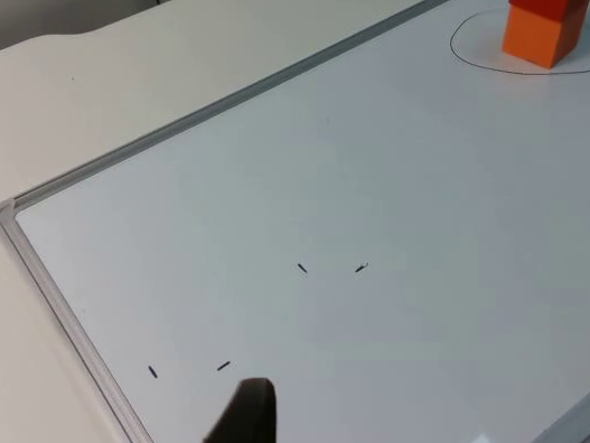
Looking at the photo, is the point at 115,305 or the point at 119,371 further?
the point at 115,305

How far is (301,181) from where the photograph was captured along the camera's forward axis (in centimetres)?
54.5

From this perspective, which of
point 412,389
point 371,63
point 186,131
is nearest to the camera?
point 412,389

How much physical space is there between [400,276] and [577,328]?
117mm

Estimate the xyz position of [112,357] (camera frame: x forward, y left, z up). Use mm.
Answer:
(449, 119, -89)

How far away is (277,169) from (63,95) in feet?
0.78

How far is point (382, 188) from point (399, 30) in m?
0.22

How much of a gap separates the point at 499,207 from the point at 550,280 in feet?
0.23

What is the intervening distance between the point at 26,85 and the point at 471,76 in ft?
1.37

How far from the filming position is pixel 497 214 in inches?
20.01

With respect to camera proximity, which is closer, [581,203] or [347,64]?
[581,203]

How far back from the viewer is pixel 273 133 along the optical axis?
58.8cm

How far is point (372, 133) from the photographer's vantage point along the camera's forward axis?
0.58m

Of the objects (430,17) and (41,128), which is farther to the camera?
(430,17)

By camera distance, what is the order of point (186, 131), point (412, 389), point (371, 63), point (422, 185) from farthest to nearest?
point (371, 63) > point (186, 131) > point (422, 185) > point (412, 389)

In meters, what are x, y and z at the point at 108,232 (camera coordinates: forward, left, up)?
(0.524, 0.142, -0.008)

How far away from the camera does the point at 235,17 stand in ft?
2.37

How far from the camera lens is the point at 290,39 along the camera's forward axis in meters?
0.69

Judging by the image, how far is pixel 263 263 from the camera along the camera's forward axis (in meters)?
0.49

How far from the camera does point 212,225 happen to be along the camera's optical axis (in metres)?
0.52

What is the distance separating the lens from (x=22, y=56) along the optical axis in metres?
0.70

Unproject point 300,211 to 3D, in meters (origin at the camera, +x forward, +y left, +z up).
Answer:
(0.523, -0.004, 0.007)

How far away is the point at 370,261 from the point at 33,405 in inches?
9.45
